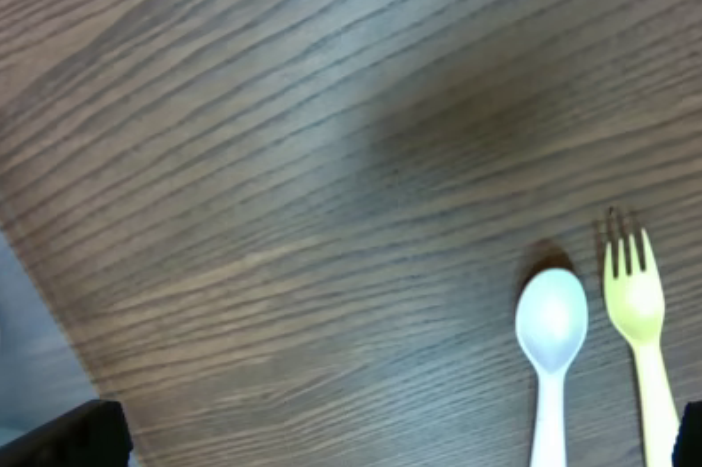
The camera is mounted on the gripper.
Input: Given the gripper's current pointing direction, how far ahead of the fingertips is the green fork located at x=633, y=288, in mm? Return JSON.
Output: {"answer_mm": 152}
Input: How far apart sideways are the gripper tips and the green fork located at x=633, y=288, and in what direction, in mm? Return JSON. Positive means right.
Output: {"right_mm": 107}
